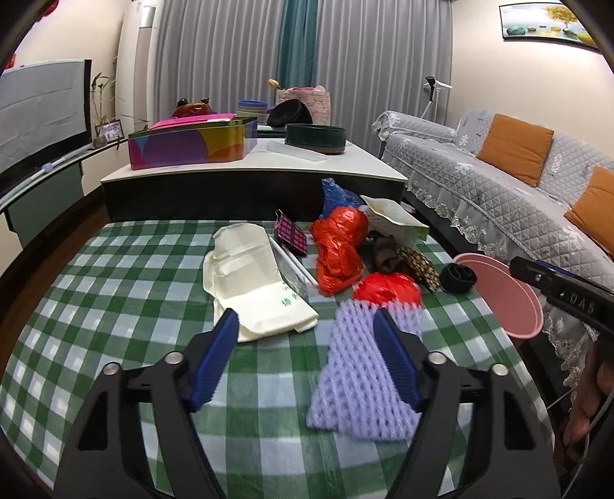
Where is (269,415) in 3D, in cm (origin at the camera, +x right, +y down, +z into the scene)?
(-2.9, 13.1, 15.2)

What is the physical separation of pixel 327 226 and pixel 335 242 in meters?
0.027

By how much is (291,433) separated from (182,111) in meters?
0.612

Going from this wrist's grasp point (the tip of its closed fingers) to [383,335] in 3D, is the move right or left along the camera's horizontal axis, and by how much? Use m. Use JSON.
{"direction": "right", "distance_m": 0.035}

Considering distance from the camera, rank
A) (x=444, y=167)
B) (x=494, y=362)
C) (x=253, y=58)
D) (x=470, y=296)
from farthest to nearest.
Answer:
(x=253, y=58), (x=444, y=167), (x=470, y=296), (x=494, y=362)

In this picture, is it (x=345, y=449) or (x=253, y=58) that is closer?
(x=345, y=449)

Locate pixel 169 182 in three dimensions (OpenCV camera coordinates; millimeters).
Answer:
(-236, -117, 344)

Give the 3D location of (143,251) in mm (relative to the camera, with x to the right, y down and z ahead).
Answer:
(-259, 2, 309)

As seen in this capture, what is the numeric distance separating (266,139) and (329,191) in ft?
1.349

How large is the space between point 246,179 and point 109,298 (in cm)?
27.4

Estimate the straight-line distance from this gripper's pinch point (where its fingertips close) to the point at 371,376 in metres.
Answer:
0.097

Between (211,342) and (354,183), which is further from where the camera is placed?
(354,183)

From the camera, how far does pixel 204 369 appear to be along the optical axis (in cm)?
6.8

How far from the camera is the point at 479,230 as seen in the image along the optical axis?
0.718 meters

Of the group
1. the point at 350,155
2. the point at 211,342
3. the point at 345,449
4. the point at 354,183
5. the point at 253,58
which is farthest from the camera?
the point at 253,58

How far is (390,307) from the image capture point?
8.88 inches

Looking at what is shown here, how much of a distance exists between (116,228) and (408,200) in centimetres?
139.3

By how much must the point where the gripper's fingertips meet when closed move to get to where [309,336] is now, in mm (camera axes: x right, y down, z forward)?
(3, 50, 93)

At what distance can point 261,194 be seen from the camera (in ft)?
1.227

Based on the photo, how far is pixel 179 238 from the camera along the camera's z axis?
34.9 centimetres

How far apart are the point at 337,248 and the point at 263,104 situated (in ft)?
2.406

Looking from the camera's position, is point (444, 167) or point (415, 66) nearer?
point (444, 167)

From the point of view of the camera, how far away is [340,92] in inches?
70.37

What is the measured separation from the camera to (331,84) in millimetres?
1743

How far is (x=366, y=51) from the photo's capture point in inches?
60.76

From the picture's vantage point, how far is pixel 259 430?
141mm

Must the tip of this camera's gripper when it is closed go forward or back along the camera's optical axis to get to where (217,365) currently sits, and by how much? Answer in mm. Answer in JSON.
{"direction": "back", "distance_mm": 52}
